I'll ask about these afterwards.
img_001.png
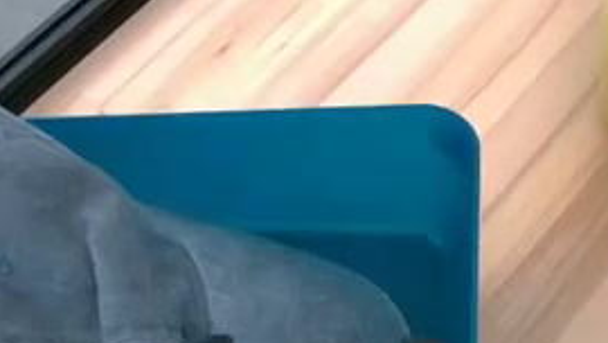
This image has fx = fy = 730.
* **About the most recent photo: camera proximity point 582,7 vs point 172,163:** point 172,163
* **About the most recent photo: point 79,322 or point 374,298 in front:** point 79,322
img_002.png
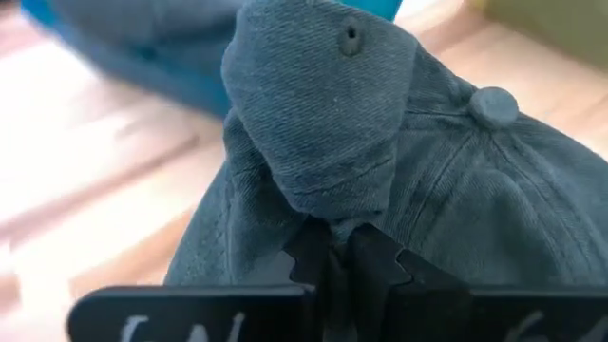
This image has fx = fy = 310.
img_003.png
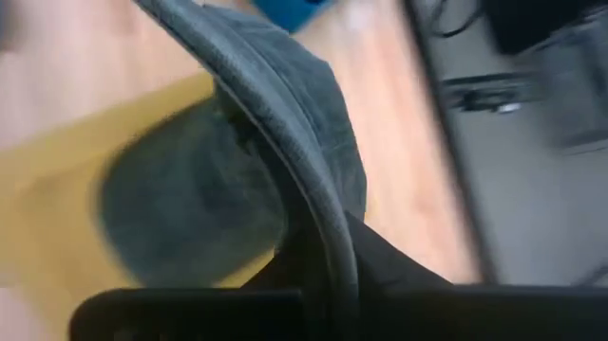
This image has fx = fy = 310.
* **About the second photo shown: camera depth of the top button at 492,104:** 4.3 inches
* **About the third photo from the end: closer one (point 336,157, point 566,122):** point 336,157
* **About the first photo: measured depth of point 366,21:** 14.7 inches
